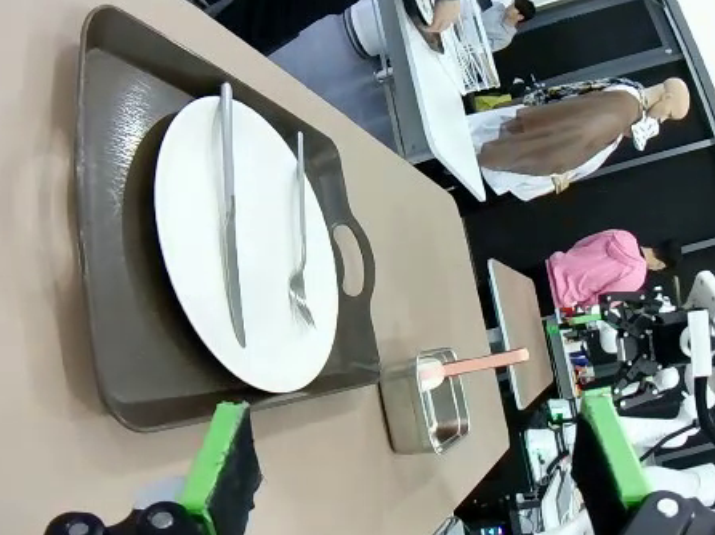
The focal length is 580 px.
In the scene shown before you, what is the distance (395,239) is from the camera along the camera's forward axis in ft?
2.844

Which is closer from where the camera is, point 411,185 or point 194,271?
point 194,271

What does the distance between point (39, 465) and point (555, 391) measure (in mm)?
3192

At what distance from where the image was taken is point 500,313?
7.097 ft

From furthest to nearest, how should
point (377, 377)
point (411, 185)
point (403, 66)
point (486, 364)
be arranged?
point (403, 66) → point (411, 185) → point (486, 364) → point (377, 377)

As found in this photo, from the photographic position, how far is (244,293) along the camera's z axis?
466mm

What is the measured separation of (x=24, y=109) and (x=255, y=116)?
0.818 ft

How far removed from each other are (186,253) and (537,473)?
2.009 meters

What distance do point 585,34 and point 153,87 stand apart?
14.949ft

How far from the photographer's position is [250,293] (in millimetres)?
475

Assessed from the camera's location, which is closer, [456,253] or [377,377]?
[377,377]

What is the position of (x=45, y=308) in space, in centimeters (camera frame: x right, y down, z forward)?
(-17.9, 2.4, 30.1)

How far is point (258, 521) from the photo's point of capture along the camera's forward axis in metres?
0.421

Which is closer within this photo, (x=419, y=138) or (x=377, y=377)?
(x=377, y=377)

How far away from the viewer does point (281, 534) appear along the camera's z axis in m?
0.440

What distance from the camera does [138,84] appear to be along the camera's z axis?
41.3 cm

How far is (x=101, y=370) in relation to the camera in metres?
0.310

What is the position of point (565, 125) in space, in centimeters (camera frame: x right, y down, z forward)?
(75.5, -52.1, 199.7)

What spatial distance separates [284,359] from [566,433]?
1.985m

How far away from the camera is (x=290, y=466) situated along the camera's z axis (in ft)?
1.576

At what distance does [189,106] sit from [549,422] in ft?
7.578

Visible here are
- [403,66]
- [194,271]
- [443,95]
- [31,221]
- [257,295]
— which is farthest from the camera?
[443,95]

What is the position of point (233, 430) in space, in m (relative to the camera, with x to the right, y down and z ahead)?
(-0.029, 0.038, 0.130)
